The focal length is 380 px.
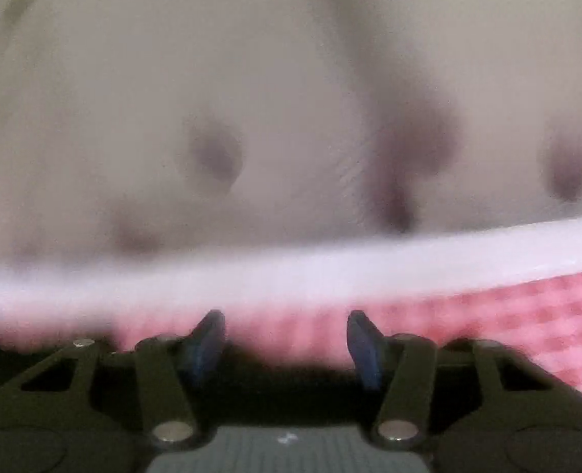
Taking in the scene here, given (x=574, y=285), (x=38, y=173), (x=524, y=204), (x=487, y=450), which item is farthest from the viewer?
(x=38, y=173)

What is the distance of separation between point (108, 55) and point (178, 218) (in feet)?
0.57

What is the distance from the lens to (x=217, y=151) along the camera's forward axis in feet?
1.06

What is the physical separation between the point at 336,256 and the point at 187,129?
0.17m

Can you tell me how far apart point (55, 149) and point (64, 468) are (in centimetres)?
38.4

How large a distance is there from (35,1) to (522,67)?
0.42 metres

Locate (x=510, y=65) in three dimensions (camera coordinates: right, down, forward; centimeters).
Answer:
(15.3, -11.7, 21.1)

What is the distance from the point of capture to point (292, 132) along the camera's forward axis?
300 mm

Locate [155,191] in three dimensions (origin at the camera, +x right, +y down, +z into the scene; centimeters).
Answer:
(-13.4, -4.4, 35.6)

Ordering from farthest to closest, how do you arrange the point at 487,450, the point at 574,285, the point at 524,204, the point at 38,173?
the point at 38,173, the point at 524,204, the point at 574,285, the point at 487,450

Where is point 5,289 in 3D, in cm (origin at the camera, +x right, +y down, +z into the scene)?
(-44.2, 8.8, 46.4)

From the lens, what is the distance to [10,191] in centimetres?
37.6

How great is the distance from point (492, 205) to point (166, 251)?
0.33 meters

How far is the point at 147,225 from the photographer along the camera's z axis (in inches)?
15.07

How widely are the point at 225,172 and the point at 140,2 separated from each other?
169mm

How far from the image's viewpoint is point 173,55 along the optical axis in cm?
27.0

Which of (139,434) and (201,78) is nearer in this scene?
(139,434)

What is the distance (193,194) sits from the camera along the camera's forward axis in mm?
353

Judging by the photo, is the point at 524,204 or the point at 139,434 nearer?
the point at 139,434

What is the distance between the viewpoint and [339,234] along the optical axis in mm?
351

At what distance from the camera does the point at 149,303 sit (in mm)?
354

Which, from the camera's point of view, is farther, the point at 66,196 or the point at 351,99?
the point at 66,196

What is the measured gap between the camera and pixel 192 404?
2.49 inches
